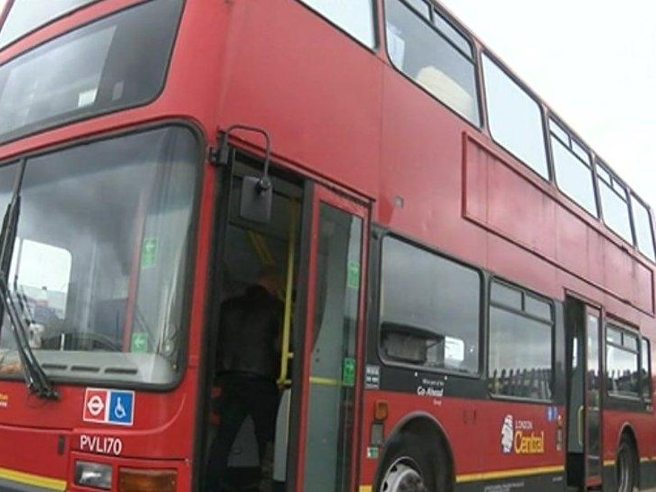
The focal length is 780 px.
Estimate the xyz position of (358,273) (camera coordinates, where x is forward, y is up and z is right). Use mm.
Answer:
(4907, -174, 193)

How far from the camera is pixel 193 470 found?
3.62m

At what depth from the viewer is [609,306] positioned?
9862 mm

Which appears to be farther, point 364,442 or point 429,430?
point 429,430

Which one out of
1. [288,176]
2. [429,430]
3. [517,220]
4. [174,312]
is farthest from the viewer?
[517,220]

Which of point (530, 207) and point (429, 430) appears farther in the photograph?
point (530, 207)

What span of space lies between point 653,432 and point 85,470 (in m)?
9.71

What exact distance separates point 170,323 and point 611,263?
25.7 ft

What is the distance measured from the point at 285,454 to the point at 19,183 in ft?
7.16

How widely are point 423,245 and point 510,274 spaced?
1638 millimetres

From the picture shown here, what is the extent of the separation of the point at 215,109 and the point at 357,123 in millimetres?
1391

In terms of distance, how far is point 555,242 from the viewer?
818 cm

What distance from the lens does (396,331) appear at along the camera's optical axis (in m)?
5.38

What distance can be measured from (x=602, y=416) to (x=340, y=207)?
589cm

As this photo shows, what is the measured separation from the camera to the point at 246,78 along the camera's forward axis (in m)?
4.26

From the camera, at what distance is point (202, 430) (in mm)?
3676

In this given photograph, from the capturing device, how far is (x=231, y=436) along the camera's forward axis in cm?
487

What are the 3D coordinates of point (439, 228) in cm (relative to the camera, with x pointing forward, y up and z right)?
(595, 13, 84)

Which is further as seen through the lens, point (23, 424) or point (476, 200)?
point (476, 200)

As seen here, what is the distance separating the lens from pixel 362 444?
4790mm

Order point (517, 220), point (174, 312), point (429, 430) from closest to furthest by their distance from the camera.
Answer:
point (174, 312), point (429, 430), point (517, 220)

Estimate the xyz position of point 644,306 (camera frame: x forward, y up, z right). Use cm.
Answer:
(1157, -89, 460)

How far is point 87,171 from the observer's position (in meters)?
4.17
